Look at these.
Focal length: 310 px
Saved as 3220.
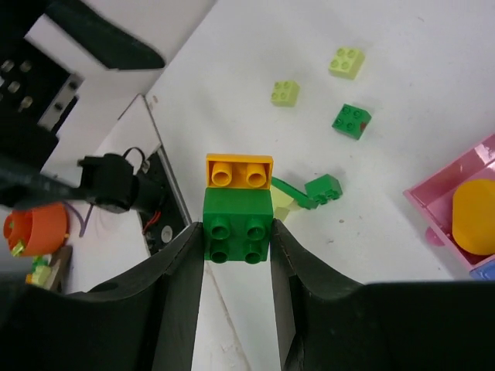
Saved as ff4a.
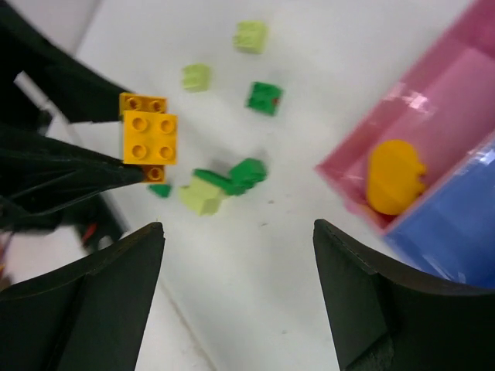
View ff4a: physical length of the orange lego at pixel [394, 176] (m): 0.063
